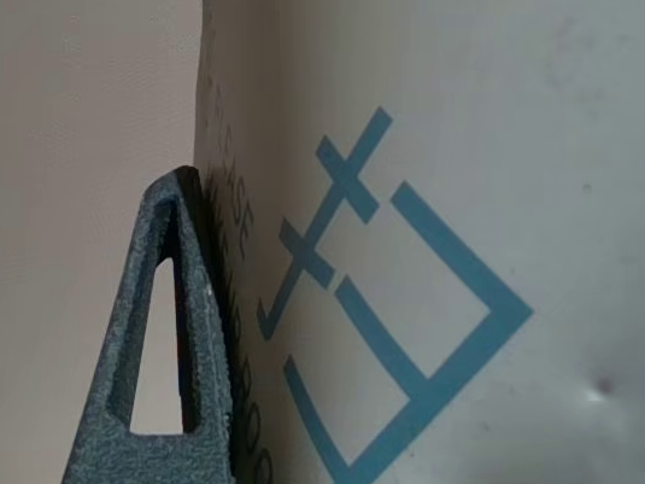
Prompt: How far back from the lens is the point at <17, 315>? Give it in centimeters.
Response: 45.7 centimeters

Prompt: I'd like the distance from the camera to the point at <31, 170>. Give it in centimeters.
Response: 37.9 centimeters

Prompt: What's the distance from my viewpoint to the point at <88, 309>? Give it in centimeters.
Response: 48.3 centimeters

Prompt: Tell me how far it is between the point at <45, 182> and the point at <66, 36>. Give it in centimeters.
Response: 8.8 centimeters

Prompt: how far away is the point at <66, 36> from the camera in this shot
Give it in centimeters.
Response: 33.3 centimeters

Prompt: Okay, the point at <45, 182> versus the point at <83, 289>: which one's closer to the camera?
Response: the point at <45, 182>

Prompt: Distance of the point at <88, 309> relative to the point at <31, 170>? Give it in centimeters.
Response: 13.1 centimeters

